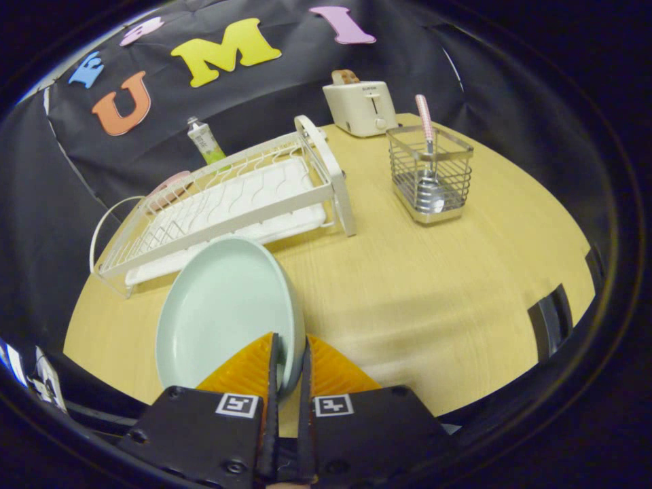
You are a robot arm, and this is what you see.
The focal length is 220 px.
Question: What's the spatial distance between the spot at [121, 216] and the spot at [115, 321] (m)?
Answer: 0.895

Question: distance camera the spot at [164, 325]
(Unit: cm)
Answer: 18.1

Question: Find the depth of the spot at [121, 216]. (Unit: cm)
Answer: 72.7

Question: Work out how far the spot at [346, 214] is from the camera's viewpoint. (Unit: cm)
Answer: 23.9

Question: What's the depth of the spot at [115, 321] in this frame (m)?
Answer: 0.219

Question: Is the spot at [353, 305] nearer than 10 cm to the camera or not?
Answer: no

